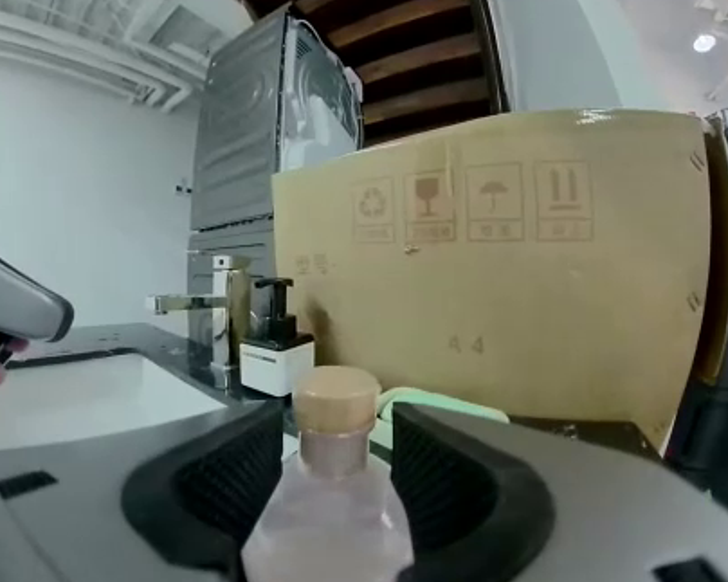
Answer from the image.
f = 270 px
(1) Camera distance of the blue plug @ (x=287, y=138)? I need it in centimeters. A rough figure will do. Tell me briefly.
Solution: I can't answer that: there isn't a blue plug in the photo.
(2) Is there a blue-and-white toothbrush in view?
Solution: No.
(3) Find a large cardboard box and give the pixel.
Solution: (x=507, y=269)
